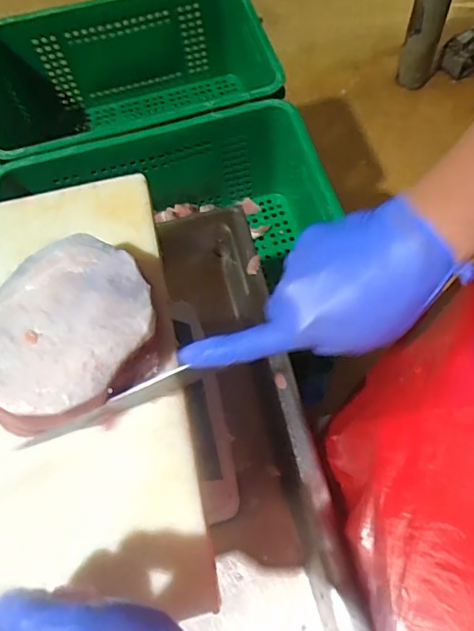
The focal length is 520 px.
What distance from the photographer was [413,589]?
0.31m

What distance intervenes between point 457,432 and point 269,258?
2.636ft

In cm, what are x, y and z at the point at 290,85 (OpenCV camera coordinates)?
(20.5, -88.1, 192.9)

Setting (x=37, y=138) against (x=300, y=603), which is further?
(x=37, y=138)

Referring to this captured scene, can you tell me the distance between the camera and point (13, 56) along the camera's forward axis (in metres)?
1.03

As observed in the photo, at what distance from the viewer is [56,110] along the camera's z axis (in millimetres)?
1169

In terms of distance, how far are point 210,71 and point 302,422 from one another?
3.080ft

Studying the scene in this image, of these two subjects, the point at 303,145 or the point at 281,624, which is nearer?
the point at 281,624

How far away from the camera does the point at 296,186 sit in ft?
3.14

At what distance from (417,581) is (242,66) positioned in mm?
1145

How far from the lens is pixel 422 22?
1.68 metres

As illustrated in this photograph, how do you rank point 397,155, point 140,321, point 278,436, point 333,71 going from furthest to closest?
point 333,71 → point 397,155 → point 278,436 → point 140,321

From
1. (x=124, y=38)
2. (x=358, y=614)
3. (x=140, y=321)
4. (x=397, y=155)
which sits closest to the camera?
(x=140, y=321)

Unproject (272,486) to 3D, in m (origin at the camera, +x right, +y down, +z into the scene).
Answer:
(0.039, 0.186, 0.588)

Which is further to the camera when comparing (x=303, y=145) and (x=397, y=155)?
(x=397, y=155)

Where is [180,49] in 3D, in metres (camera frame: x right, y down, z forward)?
(-0.125, -0.591, 1.127)

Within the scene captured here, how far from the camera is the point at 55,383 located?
1.211ft

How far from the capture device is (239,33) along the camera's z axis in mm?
1104

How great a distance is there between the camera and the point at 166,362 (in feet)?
1.38

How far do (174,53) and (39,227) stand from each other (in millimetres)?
816

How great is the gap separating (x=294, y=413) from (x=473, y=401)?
31.3cm

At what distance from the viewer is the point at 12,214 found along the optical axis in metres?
0.49

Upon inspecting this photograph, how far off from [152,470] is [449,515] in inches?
8.30
